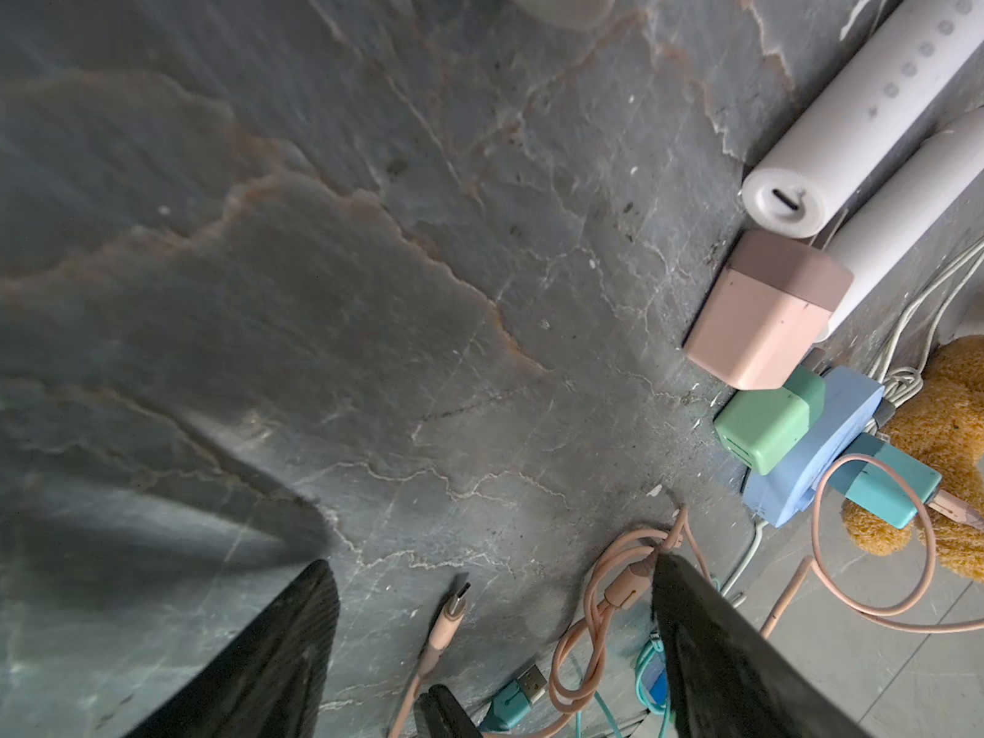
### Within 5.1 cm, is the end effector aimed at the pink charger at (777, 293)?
no

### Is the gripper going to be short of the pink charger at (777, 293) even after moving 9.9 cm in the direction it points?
no

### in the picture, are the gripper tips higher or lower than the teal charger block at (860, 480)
In the picture, the gripper tips appear lower than the teal charger block at (860, 480).

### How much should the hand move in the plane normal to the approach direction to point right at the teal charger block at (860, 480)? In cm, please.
Shift 24.7 cm right and 11.1 cm down.

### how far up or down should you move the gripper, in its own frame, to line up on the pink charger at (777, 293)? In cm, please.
It's 4.6 cm up in the gripper's frame.

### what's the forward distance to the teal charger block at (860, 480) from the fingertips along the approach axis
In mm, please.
It's 151 mm.

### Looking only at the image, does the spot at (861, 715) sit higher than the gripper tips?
No.

